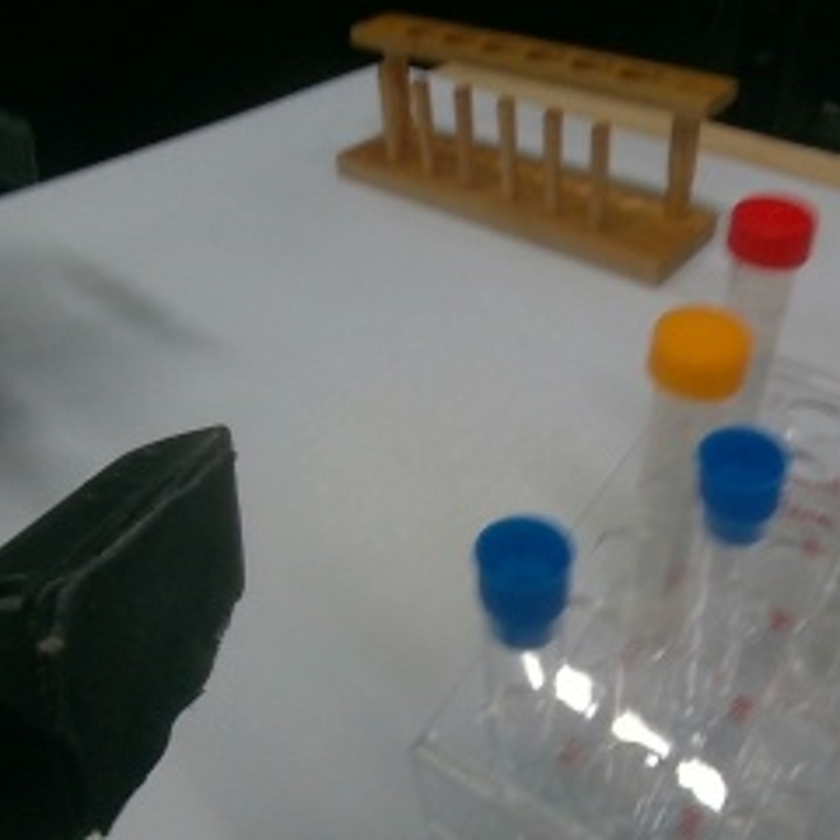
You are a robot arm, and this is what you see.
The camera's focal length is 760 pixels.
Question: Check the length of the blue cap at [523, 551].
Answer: 2.2 centimetres.

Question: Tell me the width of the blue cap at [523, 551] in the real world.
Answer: 1.4 centimetres.

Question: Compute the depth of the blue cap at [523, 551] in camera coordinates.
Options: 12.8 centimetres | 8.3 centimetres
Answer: 12.8 centimetres

